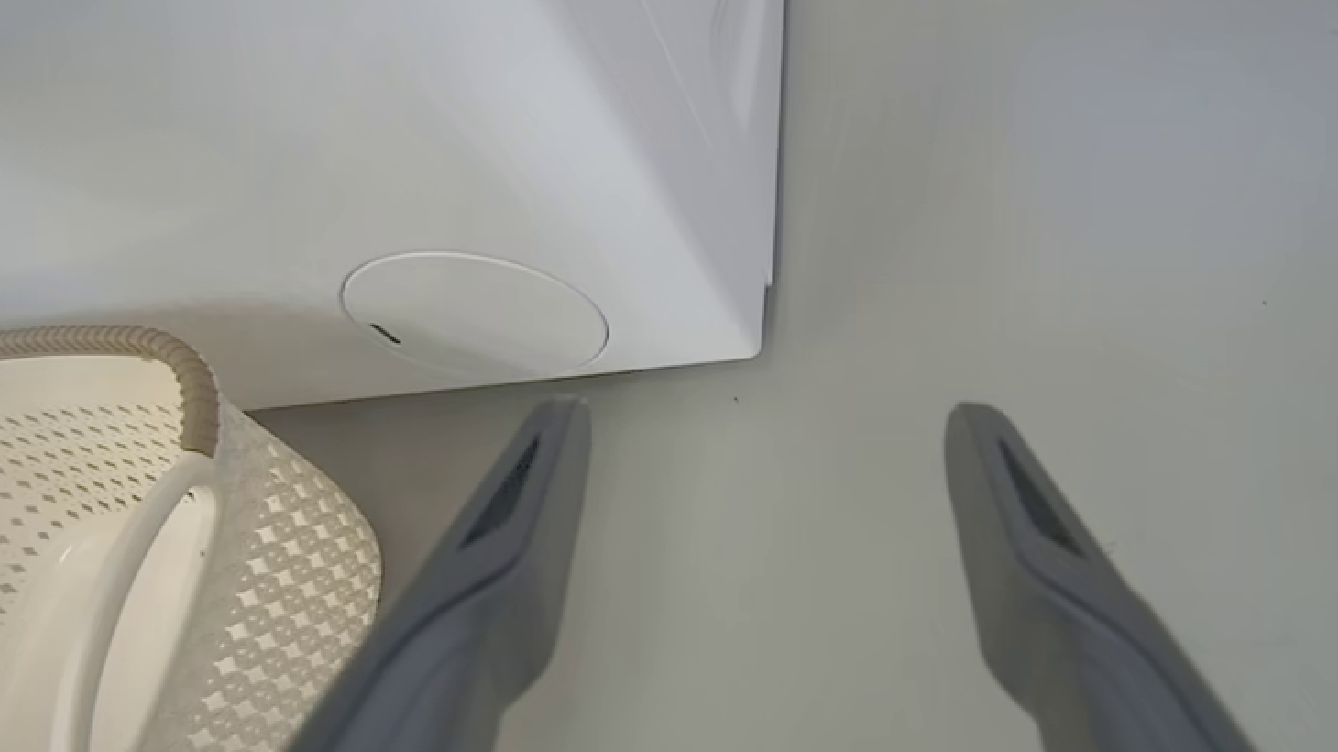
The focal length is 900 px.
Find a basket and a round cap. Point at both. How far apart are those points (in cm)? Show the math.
Basket: pixel (8, 345), depth ≈ 37.7 cm
Round cap: pixel (475, 314), depth ≈ 36.5 cm
Gap across the image ≈ 20.7 cm
Depth gap = 37.7 - 36.5 = 1.2 cm
Distance = sqrt(gap across the image^2 + depth gap^2) = sqrt(20.7^2 + 1.2^2) = 20.7 cm
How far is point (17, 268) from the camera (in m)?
0.344
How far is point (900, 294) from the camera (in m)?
0.411
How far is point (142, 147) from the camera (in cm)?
28.1
